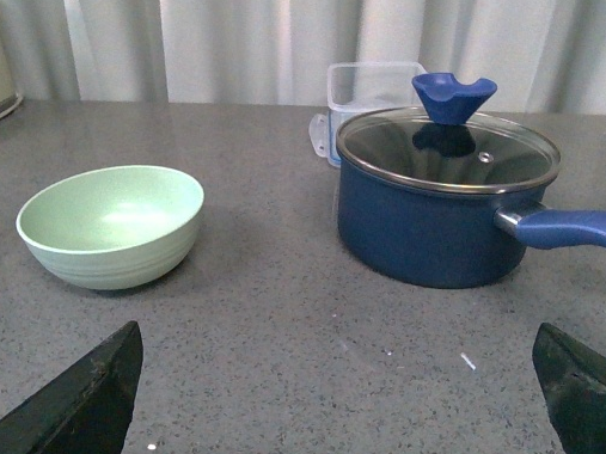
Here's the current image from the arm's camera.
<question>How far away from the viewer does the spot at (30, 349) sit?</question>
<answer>30.4 cm</answer>
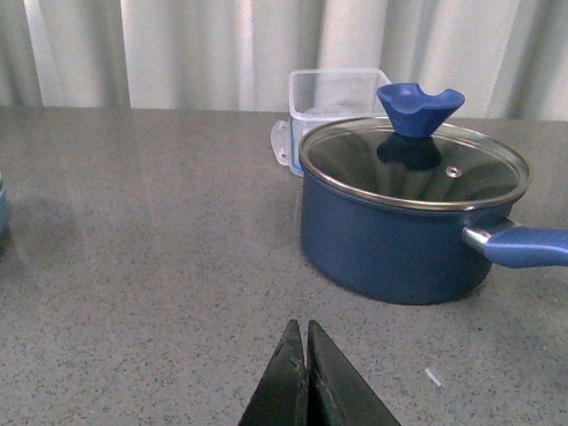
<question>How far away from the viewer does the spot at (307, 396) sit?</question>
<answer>8.0 cm</answer>
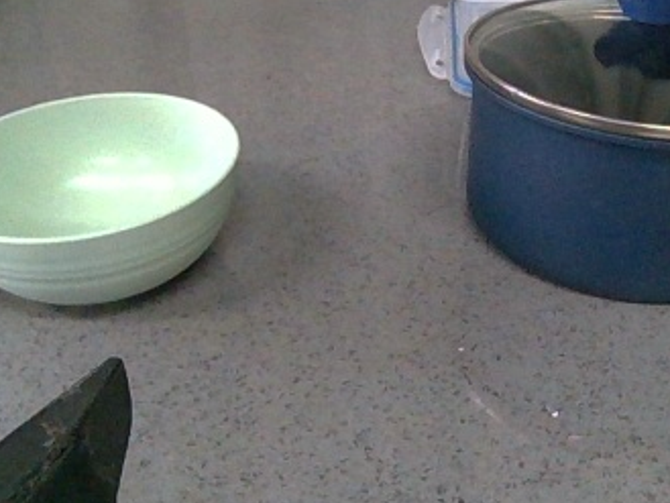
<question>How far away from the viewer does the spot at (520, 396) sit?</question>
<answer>31.6 cm</answer>
